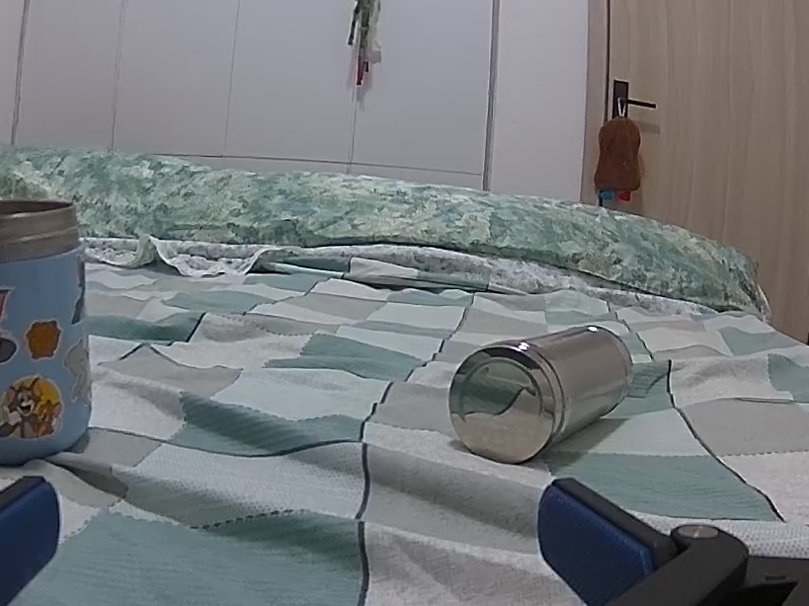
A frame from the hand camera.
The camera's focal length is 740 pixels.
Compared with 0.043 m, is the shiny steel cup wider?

Yes.

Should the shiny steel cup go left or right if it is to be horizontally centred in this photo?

Left.

